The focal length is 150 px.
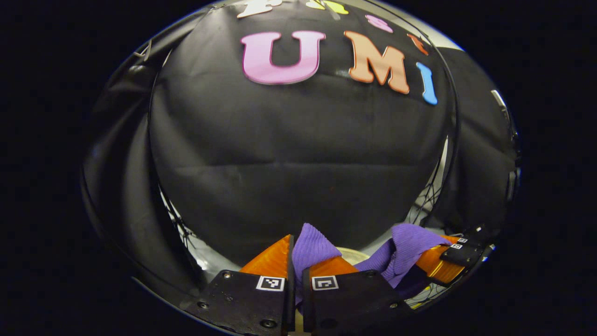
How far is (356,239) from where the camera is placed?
0.702 m

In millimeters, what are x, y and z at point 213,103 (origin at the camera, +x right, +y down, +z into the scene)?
(-263, -237, 365)

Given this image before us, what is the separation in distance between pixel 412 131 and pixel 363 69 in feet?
1.181

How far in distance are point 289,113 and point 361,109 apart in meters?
0.250

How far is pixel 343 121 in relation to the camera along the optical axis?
46.1cm

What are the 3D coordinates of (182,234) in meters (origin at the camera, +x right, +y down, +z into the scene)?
(-0.530, 0.334, 0.466)

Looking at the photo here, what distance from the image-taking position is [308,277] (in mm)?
71

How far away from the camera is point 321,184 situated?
525 mm

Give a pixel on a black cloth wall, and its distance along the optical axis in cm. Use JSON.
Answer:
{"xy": [298, 154], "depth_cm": 48.1}

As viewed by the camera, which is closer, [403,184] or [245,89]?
[245,89]

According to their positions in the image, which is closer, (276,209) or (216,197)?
(216,197)

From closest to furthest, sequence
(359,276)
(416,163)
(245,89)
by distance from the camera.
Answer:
(359,276) < (245,89) < (416,163)

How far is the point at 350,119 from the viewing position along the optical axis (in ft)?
1.504

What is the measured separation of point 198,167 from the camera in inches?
15.70

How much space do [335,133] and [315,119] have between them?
0.083 meters

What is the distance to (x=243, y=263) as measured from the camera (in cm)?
57.0

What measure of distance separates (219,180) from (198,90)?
13.92 inches

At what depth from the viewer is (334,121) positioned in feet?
1.504
